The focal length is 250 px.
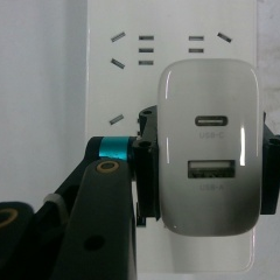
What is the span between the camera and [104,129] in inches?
5.18

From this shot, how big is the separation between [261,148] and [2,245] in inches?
2.96

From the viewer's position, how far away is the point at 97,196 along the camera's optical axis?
68 mm

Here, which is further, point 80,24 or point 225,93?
point 80,24

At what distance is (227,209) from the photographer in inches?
3.31

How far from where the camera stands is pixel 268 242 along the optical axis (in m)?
0.144

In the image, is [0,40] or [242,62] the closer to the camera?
[242,62]

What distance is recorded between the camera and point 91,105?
0.435ft

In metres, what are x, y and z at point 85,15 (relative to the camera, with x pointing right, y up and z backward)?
(-0.033, 0.078, -0.165)

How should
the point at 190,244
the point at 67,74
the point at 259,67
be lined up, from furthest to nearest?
the point at 67,74 > the point at 259,67 > the point at 190,244

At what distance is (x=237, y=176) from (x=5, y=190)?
149 millimetres

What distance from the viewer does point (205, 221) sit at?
0.086 meters

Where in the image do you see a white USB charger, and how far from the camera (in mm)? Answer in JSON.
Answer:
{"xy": [209, 145], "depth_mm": 83}

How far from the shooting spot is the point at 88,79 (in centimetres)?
13.3

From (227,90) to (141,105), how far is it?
5.5cm

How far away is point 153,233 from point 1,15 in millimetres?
164

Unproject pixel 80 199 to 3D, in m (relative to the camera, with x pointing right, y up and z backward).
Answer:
(-0.015, -0.015, -0.068)

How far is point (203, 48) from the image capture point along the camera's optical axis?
0.404 ft
